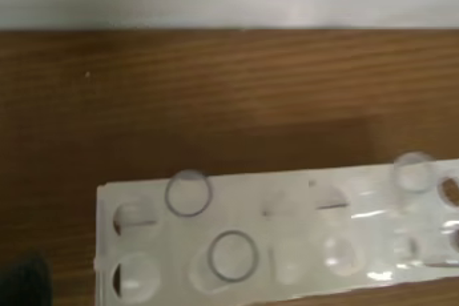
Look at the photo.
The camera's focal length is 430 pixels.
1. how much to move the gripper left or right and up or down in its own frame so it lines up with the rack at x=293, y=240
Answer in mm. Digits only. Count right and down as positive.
(+11, +57)
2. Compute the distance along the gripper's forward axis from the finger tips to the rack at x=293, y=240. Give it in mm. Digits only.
77
